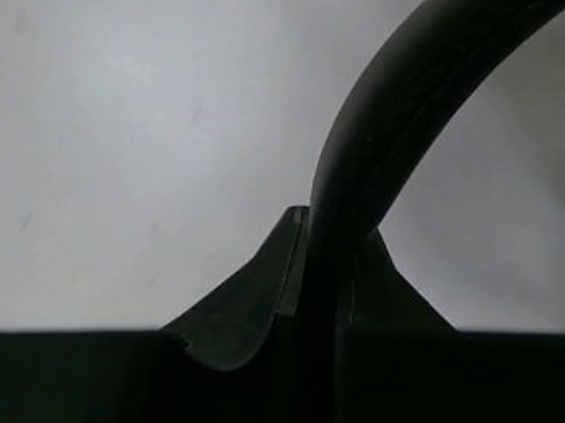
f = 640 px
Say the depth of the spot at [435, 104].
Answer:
0.093 m
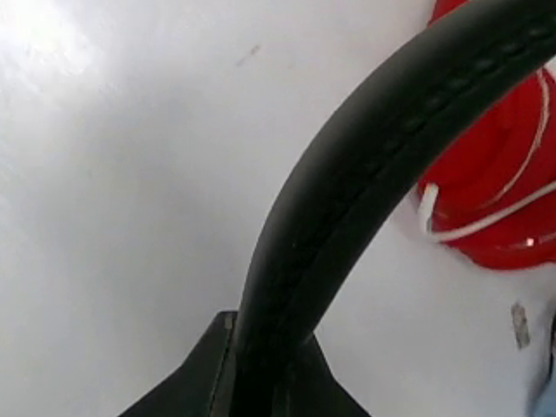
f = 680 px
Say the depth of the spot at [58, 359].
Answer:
0.362 m
